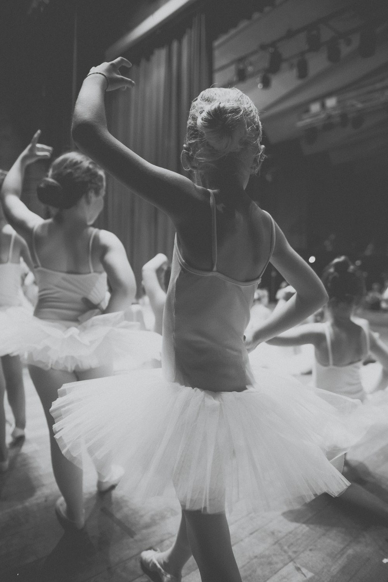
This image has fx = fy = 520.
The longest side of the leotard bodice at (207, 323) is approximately 444 mm.
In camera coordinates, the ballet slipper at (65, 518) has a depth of 1794 mm.
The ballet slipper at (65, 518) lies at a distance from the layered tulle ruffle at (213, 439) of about 969 mm.
